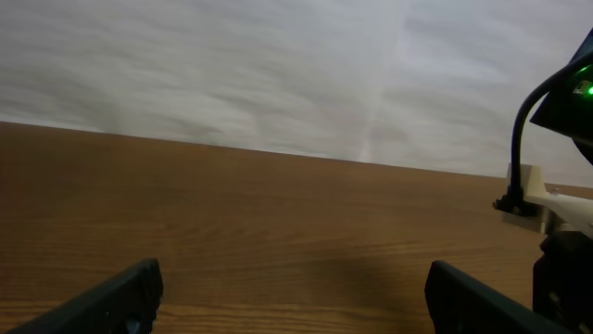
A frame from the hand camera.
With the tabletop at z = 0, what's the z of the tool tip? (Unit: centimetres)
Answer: 21.3
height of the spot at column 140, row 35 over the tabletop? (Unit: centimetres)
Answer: 20.1
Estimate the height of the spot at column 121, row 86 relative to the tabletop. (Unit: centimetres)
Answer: 10.2
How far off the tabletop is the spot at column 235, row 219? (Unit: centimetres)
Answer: 0.0
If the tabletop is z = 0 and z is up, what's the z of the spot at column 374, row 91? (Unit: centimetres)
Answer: 16.6
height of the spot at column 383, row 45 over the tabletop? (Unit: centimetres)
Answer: 25.6
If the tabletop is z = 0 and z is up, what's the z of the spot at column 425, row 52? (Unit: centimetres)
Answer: 25.8
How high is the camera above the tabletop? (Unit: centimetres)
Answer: 28.8
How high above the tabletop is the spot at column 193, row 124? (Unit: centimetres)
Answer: 4.3
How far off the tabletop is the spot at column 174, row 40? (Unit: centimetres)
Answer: 20.3
